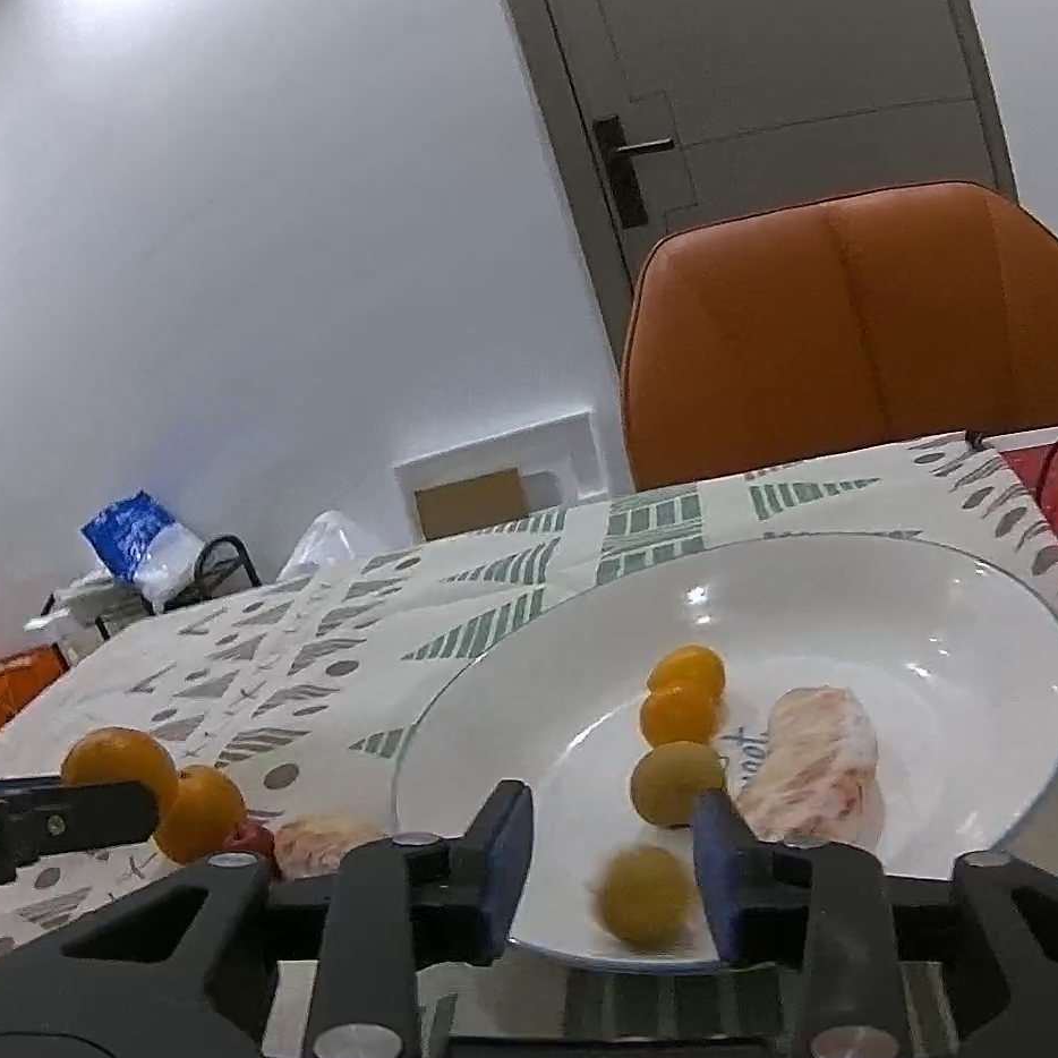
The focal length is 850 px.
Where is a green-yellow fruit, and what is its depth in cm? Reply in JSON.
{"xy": [670, 781], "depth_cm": 23.9}
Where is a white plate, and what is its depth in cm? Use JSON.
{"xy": [965, 673], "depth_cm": 24.8}
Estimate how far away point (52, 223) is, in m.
1.65
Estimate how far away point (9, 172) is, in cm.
158.3
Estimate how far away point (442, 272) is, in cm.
164.4
